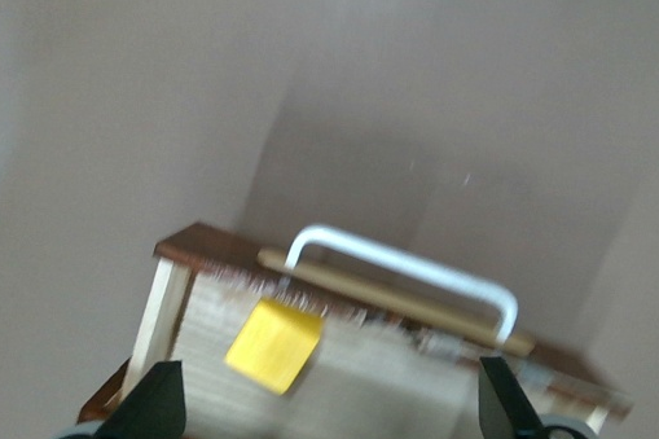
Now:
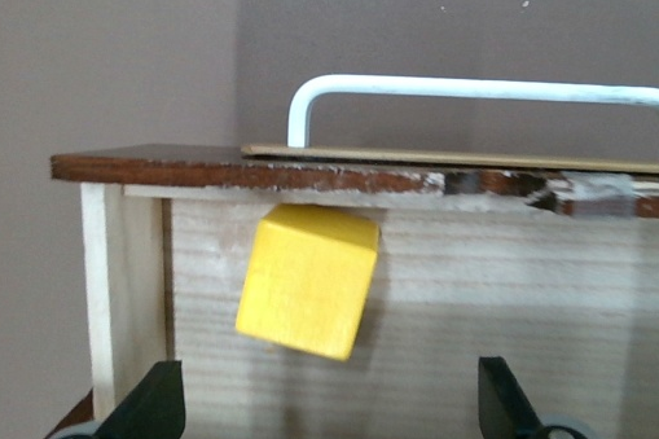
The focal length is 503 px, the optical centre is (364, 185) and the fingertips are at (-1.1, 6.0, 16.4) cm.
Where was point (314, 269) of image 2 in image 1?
[280, 340]
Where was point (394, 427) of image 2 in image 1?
out of view
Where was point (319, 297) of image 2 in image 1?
[278, 356]
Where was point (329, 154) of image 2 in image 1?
[308, 278]
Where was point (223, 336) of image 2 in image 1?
[206, 354]
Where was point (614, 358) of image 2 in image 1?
[442, 434]
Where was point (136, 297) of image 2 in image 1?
[166, 319]
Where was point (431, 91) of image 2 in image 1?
[376, 256]
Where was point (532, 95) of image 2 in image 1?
[430, 278]
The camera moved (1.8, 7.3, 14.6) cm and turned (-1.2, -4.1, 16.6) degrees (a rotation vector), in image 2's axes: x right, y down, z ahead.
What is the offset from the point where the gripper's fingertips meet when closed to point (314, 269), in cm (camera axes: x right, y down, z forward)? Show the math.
In image 1: (280, 340)
Lens distortion: small
Without the rotation = (280, 340) rotated by (1.2, 4.1, -16.6) degrees = (362, 340)
Parallax in y = 340 - 269 = 71 px
Pixels from centre = 340 - 185 = 155 px
Depth = (focal length * move down - pixels from centre * move ahead) / parallax = (503 * 7.3 - 155 * 14.6) / 71 = (3671.9 - 2263) / 71 = 1408.9 / 71 = 19.8 cm
Right of the camera = (x - centre x) * depth / focal length = (314 - 364) * 19.8 / 503 = -2.0 cm
Down from the camera = (y - centre y) * depth / focal length = (269 - 185) * 19.8 / 503 = 3.3 cm
Offset = (right, down, depth) - fingertips = (-2.0, 3.3, 19.8) - (-1.1, 6.0, 16.4) = (-0.9, -2.7, 3.4) cm
Between the fingers? no
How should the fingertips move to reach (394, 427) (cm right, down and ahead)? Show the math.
In image 1: out of view, so can't triangulate
Depth by eye: about 26.5 cm
Right of the camera: about 1.6 cm
Down from the camera: about 12.9 cm
Offset = (right, down, depth) - fingertips = (1.6, 12.9, 26.5) - (-1.1, 6.0, 16.4) = (2.7, 6.9, 10.1) cm
Between the fingers? no
